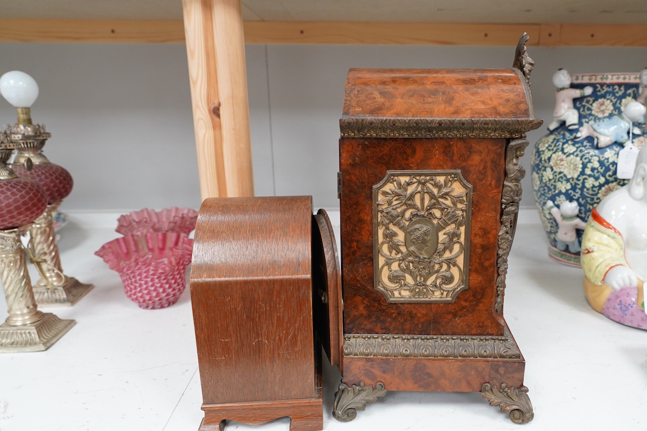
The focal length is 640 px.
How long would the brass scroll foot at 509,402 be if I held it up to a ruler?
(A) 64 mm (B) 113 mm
(A)
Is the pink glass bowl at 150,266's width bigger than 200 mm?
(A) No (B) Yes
(A)
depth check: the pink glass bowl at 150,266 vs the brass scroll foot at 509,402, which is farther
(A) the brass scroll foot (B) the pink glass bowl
(B)
